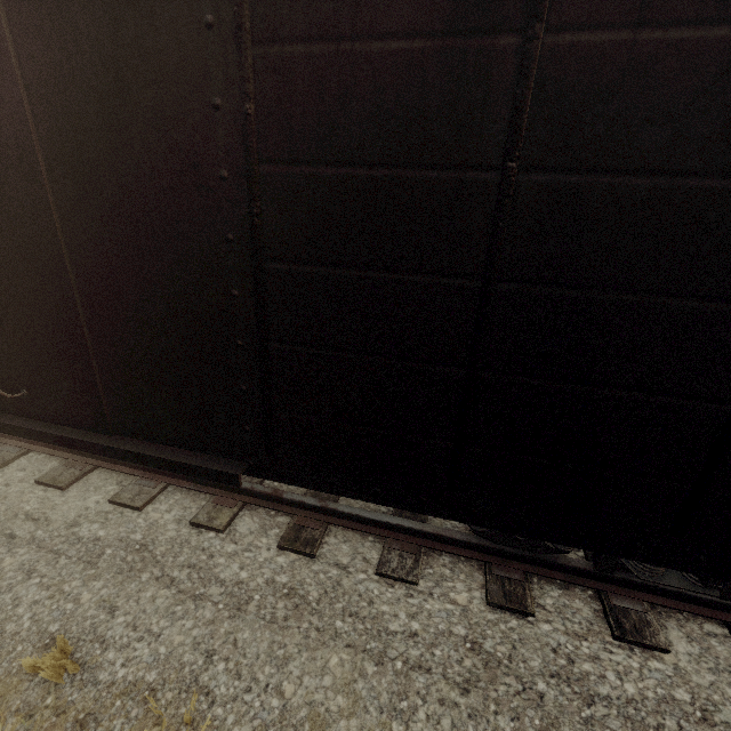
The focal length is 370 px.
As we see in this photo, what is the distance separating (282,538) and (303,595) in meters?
0.59

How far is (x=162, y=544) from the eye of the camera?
360 cm

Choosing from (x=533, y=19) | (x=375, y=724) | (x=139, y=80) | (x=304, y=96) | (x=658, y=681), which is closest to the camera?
(x=533, y=19)

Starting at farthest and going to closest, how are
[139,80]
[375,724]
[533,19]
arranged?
[375,724], [139,80], [533,19]

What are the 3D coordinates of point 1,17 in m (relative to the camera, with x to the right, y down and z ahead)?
(-1.99, -1.90, 2.00)

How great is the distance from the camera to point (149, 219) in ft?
7.44

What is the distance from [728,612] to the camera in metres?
3.12

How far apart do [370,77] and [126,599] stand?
430 centimetres

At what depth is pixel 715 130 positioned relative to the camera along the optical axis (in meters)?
1.50

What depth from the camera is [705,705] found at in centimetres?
261

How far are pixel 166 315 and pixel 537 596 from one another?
3.85m

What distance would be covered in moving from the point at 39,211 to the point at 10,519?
11.1 ft

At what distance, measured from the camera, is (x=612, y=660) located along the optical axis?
2.83m

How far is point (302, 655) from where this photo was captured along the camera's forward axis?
289 cm

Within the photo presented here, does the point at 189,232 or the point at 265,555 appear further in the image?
the point at 265,555

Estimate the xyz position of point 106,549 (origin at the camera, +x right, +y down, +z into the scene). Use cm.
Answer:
(-253, 180, 357)

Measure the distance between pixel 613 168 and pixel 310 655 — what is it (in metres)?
3.74

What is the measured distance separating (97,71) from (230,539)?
375 centimetres

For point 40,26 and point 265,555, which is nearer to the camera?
point 40,26

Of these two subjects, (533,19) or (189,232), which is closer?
(533,19)

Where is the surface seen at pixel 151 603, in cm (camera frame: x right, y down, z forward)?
(-187, 208, 319)

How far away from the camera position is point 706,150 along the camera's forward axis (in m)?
1.53

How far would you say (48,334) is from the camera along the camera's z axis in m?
2.80
